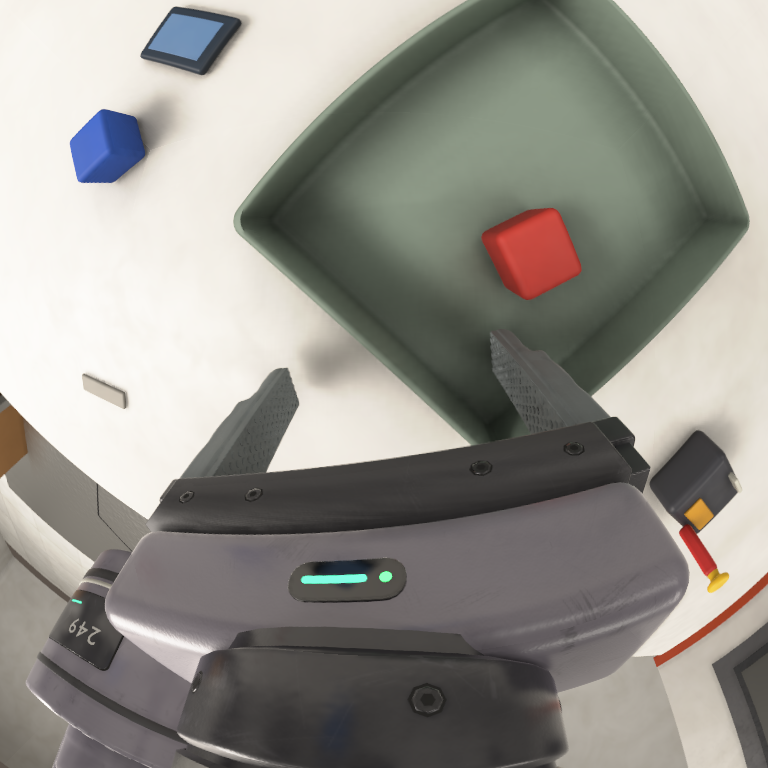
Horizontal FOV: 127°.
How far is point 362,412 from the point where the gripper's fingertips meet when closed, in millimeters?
42

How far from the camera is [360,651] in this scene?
0.03 m

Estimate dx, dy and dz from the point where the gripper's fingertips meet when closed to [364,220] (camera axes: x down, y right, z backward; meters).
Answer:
(-0.074, -0.013, 0.025)

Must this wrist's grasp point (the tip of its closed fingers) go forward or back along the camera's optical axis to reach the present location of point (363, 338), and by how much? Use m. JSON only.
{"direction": "back", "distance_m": 0.039}

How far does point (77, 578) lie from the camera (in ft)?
7.24

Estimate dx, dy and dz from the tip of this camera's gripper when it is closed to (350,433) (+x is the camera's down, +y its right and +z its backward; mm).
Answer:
(40, -25, -36)

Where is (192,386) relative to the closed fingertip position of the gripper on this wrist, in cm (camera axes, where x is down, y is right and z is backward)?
(1.0, -13.4, -2.7)

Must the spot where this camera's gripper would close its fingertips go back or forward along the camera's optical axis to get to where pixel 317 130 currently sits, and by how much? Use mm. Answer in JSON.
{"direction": "back", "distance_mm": 75}

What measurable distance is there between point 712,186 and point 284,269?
245 mm

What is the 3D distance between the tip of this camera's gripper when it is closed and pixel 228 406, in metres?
0.12

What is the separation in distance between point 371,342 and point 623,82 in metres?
0.21

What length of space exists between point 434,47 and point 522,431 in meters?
0.20

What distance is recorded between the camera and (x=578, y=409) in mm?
93

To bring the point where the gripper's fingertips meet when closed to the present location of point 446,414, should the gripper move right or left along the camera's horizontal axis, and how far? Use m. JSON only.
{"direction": "right", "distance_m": 0.026}

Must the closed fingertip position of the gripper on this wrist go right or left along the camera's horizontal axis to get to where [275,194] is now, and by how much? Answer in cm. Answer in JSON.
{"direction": "left", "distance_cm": 5.3}

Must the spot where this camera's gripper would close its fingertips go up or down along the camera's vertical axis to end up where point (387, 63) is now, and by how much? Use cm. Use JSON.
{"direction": "up", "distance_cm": 11.8}

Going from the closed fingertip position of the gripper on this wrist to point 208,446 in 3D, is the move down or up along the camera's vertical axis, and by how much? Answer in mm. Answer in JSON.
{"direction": "down", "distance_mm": 32}

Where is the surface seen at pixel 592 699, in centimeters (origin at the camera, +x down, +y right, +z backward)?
(268.9, 177.7, -167.2)

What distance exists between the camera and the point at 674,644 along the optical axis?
1.714ft

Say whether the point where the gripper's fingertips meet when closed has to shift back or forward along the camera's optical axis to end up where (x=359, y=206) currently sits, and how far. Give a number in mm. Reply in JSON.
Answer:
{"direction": "back", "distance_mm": 28}
